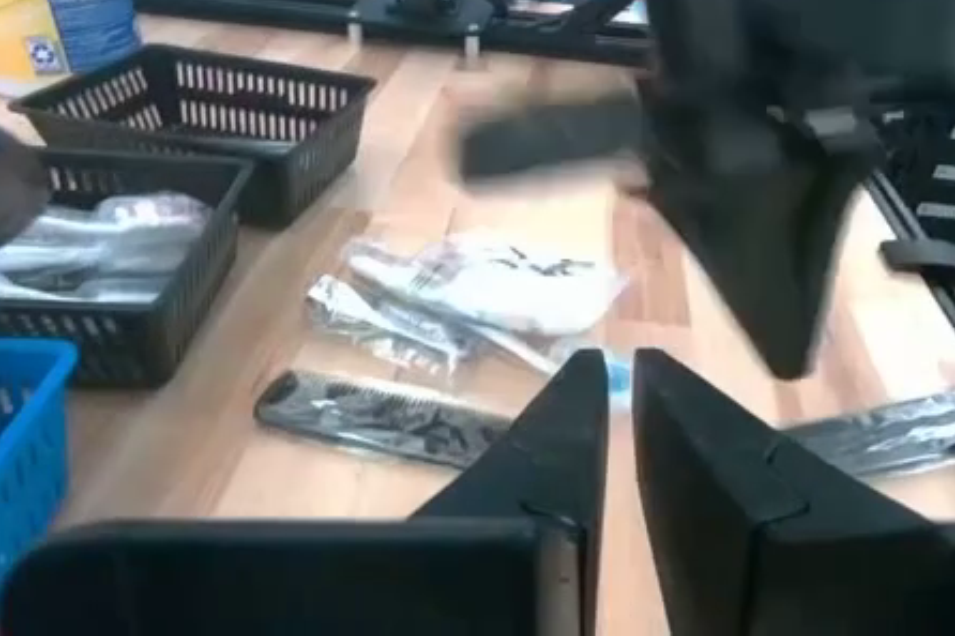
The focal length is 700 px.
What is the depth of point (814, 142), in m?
0.208
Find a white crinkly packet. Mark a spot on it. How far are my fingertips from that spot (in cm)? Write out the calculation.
Where the fingertips would meet: pixel (629, 378), depth ≈ 11.0 cm
White crinkly packet: pixel (487, 283), depth ≈ 35.0 cm
Forward = object depth - fingertip depth = 35.0 - 11.0 = 24.0 cm
Right of the fingertips ≈ -5.0 cm
Down from the fingertips ≈ -0.6 cm
Distance = √(forward² + right² + down²) = √(24.0² + (-5.0)² + (-0.6)²) = 24.5 cm
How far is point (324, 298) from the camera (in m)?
0.324
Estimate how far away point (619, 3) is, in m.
0.635
